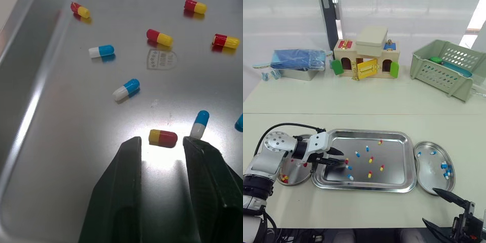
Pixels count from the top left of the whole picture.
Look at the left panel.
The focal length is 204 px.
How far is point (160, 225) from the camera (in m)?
0.10
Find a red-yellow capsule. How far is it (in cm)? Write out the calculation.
Pixel: (162, 138)
Edge pixels: (149, 136), (176, 141)
Size in the image = sqrt((176 - 149)^2 + (141 - 136)^2) = 27 px
Real size: about 1.6 cm
Distance = focal length * real size / size in the image = 204 * 1.6 / 27 = 12.1 cm
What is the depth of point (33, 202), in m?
0.10
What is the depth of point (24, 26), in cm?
13.9
